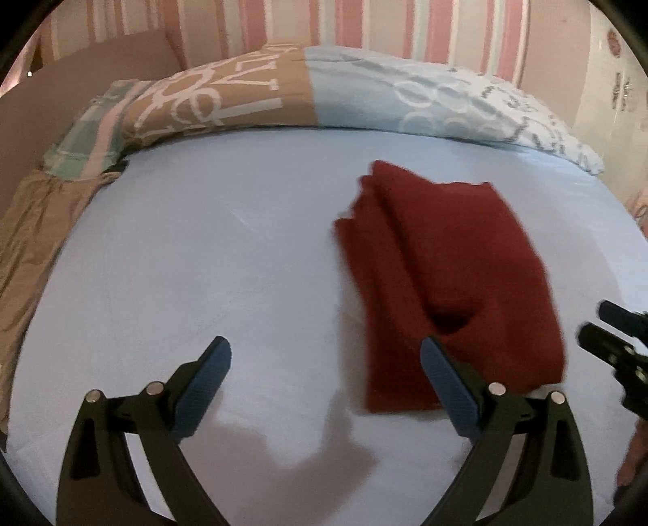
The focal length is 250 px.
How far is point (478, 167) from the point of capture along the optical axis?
1.411 ft

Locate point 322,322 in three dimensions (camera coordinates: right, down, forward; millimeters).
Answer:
(-2, 53, 232)

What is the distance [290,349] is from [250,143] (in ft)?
1.507

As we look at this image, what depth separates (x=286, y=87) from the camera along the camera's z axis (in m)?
0.450

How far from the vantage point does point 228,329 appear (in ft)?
0.740

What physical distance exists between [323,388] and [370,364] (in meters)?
0.044

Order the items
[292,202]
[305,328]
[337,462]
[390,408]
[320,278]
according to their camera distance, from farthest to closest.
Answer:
[292,202] → [320,278] → [305,328] → [390,408] → [337,462]

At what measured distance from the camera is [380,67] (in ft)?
1.491

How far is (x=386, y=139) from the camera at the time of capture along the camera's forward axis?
0.485 meters

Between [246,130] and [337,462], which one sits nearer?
[337,462]

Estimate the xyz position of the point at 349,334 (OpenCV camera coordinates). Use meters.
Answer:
(0.023, 0.063, 0.224)

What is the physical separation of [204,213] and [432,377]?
0.355m

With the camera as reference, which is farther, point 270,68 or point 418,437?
point 270,68

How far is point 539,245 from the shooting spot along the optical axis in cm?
29.1

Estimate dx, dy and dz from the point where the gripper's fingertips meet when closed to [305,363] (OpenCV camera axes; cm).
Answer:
(-1.6, 5.0, 7.6)

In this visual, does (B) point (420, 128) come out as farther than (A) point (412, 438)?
Yes

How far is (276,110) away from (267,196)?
0.906 ft

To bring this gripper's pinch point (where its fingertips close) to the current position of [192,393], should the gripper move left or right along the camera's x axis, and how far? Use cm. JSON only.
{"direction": "left", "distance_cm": 4.6}

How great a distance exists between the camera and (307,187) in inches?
14.53

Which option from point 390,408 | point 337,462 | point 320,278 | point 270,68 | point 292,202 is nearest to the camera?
point 337,462

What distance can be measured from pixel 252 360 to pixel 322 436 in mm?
91

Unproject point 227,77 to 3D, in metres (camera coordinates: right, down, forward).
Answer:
(-0.235, -0.459, 0.446)

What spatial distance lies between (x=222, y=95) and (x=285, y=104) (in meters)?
0.158

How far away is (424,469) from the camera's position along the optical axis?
140 millimetres

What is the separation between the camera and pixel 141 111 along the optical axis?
1.511 ft

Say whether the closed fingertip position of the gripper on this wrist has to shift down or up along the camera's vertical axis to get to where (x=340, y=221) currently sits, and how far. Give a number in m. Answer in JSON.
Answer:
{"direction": "up", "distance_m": 0.089}

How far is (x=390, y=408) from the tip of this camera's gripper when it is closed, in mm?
108
